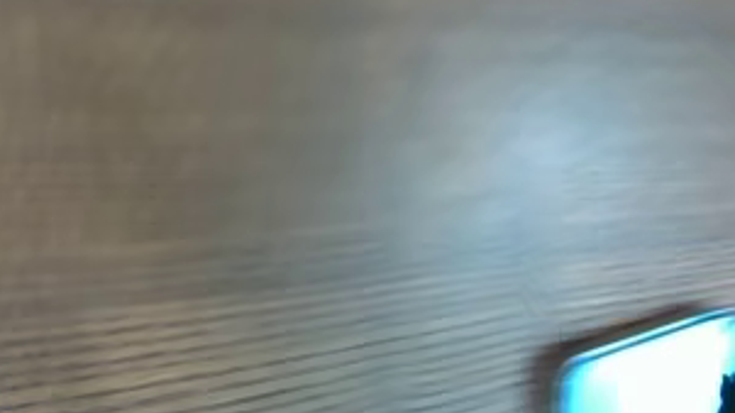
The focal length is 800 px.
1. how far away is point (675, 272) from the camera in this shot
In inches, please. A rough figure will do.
approximately 9 inches
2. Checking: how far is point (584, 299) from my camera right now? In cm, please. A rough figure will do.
approximately 21 centimeters
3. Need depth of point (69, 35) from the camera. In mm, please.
approximately 133 millimeters
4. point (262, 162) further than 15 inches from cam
no
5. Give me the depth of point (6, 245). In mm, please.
approximately 131 millimeters
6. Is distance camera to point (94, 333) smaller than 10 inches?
yes
